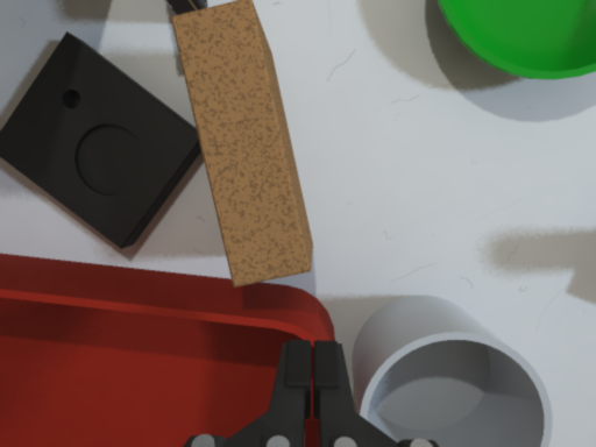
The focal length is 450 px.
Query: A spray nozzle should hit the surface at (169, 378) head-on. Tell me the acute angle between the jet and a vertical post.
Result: approx. 0°
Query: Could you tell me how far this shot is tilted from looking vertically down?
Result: approx. 6°
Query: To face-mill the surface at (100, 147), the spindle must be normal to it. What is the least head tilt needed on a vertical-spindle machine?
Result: approx. 0°
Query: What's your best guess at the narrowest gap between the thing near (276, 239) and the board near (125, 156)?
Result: approx. 0.01 metres
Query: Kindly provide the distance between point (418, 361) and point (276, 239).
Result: approx. 0.11 metres
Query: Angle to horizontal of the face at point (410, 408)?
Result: approx. 0°
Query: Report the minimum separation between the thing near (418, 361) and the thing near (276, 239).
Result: approx. 0.04 metres
